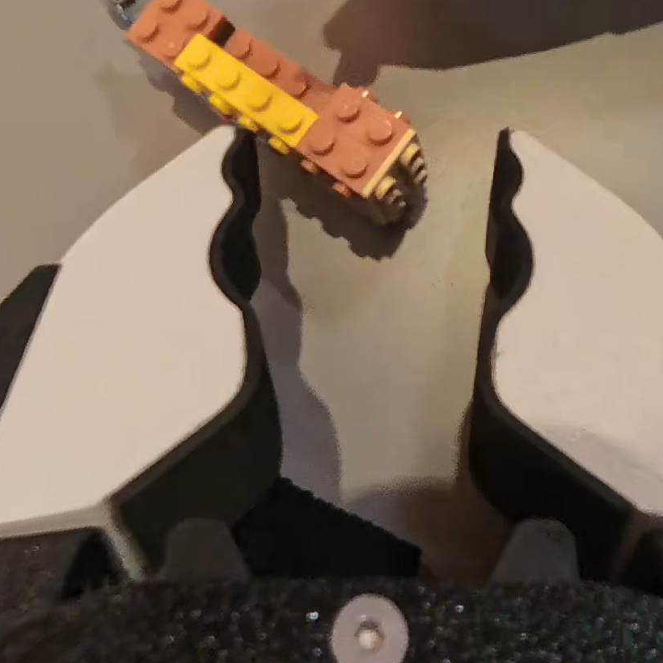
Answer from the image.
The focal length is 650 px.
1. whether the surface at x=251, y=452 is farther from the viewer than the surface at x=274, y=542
No.
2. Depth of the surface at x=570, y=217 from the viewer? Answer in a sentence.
In camera coordinates, the surface at x=570, y=217 has a depth of 0.096 m.
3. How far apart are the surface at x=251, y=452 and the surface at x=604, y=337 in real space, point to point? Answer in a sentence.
From the surface at x=251, y=452 to the surface at x=604, y=337 it is 0.044 m.
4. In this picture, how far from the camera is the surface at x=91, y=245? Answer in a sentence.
The camera is separated from the surface at x=91, y=245 by 0.096 m.
